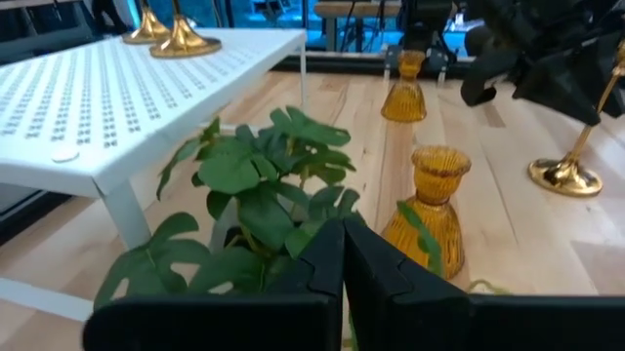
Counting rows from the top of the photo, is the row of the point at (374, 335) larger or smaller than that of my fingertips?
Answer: larger
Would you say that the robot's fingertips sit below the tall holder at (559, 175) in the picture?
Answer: yes
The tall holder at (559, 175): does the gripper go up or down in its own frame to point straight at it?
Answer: down
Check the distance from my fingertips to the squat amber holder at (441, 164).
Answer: 13.5 cm
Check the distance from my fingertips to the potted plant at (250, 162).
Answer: 6.7 cm
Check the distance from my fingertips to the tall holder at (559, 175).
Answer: 34.2 cm
